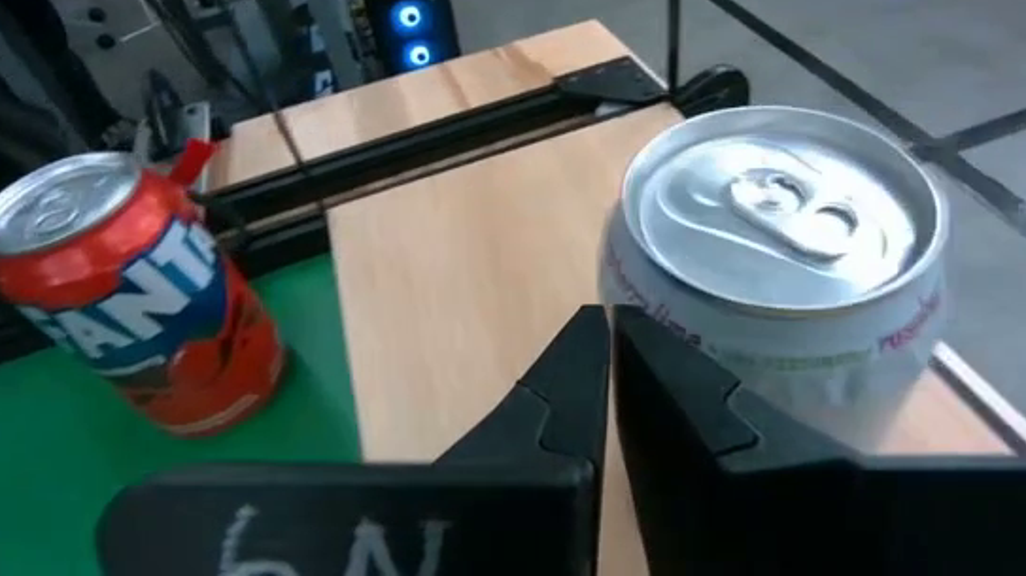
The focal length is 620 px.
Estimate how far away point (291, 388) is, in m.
0.288
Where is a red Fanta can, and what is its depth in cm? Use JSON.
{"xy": [123, 291], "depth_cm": 21.2}
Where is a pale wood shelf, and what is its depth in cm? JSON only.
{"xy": [450, 197], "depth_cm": 30.9}
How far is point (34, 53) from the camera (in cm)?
115.8
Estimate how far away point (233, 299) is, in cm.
25.5
